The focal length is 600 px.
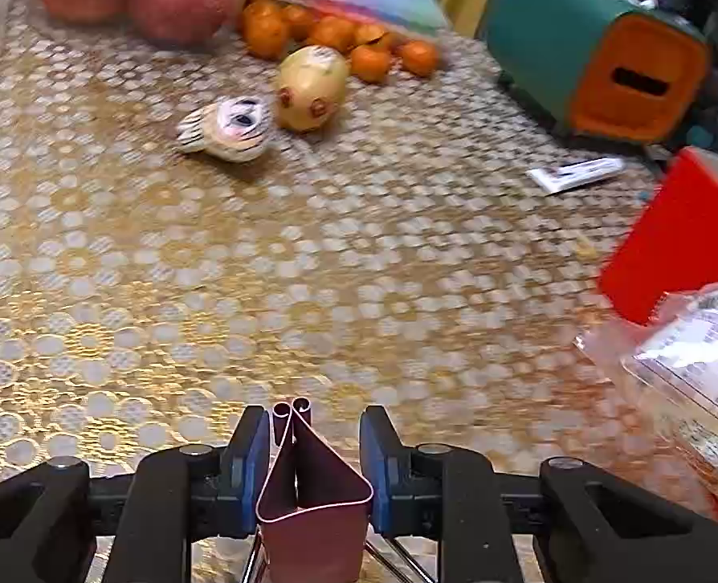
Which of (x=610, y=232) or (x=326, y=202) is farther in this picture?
(x=610, y=232)

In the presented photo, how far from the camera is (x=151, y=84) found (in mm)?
369

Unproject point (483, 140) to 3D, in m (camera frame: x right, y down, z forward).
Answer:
(0.100, -0.119, 0.460)

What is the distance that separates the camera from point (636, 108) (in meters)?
0.511

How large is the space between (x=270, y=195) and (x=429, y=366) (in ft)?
0.418

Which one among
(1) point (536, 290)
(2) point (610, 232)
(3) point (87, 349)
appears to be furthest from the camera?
(2) point (610, 232)

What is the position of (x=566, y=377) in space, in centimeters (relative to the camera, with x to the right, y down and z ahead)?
(10.7, 4.4, 29.4)

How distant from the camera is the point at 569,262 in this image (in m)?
0.373

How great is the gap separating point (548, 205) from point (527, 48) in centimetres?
17.5

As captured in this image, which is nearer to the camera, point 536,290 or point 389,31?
point 536,290

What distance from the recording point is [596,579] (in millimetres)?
61

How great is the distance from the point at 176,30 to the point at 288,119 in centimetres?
12.7

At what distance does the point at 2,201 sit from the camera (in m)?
0.253

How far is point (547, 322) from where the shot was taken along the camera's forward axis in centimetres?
32.0

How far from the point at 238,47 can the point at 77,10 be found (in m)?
0.133

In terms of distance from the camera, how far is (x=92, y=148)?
0.303m

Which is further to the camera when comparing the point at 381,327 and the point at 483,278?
the point at 483,278

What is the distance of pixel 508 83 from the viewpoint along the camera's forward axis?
0.583 m

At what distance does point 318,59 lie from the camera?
1.177 ft

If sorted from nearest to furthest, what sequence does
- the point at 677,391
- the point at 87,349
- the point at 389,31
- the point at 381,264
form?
the point at 677,391
the point at 87,349
the point at 381,264
the point at 389,31

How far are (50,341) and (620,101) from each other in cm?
49.5

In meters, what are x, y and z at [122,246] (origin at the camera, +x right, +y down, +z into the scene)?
(-0.108, -0.021, 0.260)

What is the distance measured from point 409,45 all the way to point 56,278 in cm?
39.0
